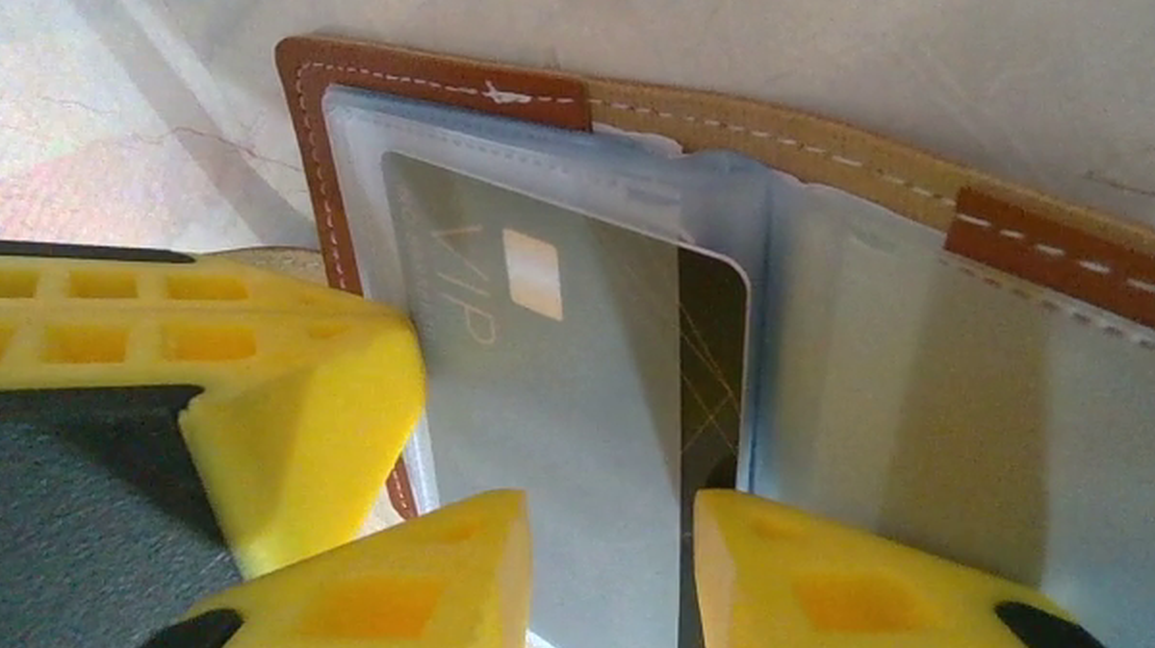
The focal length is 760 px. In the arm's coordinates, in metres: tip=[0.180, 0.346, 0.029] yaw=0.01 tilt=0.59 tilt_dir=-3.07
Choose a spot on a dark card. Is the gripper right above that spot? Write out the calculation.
Dark card: at (711, 337)
Where the gripper would land: (636, 499)
Gap right in the image ≈ 0.008 m
Gap up in the image ≈ 0.028 m
Image right, in the arm's axes = (cos(yaw), sin(yaw)) = (cos(0.01), sin(0.01)) = (1.000, 0.010)
Image up, in the arm's axes = (-sin(yaw), cos(yaw)) = (-0.010, 1.000)
Move = gap right * image right + gap up * image up = 0.008 * (1.000, 0.010) + 0.028 * (-0.010, 1.000) = (0.008, 0.028) m
Goal = tip + move = (0.180, 0.346) + (0.008, 0.028) = (0.188, 0.374) m
Length of the move = sqrt(0.008^2 + 0.028^2) = 0.029 m
Lined up (within 0.02 m)? 0.029 >= 0.02, so no
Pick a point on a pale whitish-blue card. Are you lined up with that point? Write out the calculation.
Pale whitish-blue card: at (553, 395)
Where the gripper would land: (636, 499)
Gap right in the image ≈ -0.014 m
Gap up in the image ≈ 0.010 m
Image right, in the arm's axes = (cos(yaw), sin(yaw)) = (cos(0.01), sin(0.01)) = (1.000, 0.010)
Image up, in the arm's axes = (-sin(yaw), cos(yaw)) = (-0.010, 1.000)
Move = gap right * image right + gap up * image up = -0.014 * (1.000, 0.010) + 0.010 * (-0.010, 1.000) = (-0.014, 0.010) m
Goal = tip + move = (0.180, 0.346) + (-0.014, 0.010) = (0.166, 0.356) m
Length of the move = sqrt((-0.014)^2 + 0.010^2) = 0.017 m
Lined up (within 0.02 m)? 0.017 < 0.02, so yes
